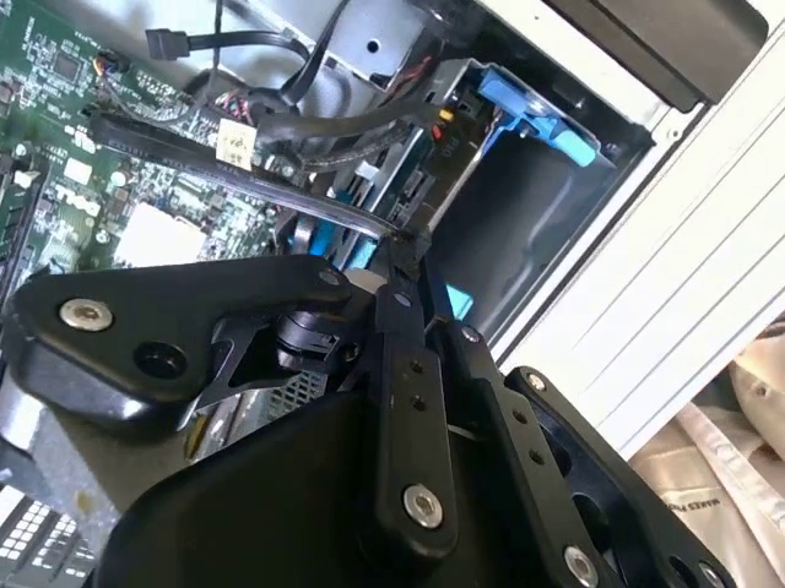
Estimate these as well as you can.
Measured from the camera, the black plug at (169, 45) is 24 centimeters away.
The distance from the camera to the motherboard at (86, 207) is 30 centimeters.
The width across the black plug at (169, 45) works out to 2 centimeters.
